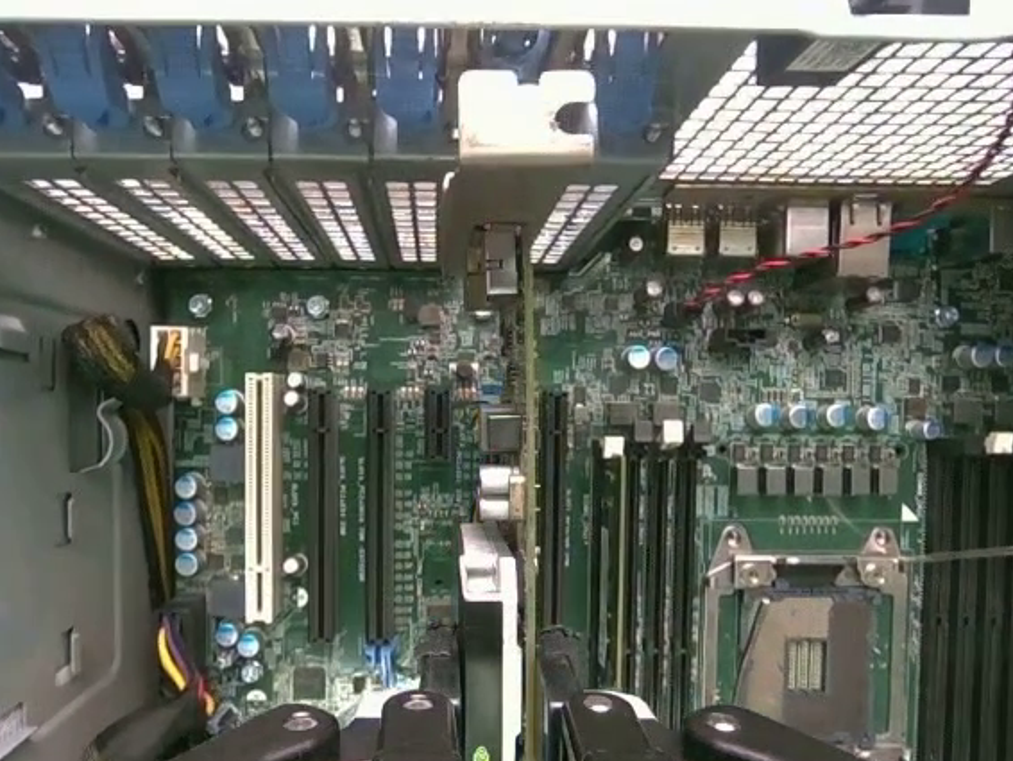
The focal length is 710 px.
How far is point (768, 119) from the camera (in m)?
0.171
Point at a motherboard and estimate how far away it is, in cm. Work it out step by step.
Location: (743, 514)
Edges: (177, 480), (959, 509)
Size in the image = √((959 - 177)² + (509 - 480)²) = 783 px
True size ≈ 28.3 cm
Depth = focal length · true size / size in the image = 710 · 28.3 / 783 = 25.7 cm
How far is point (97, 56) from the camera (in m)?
0.127
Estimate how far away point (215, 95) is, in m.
0.131
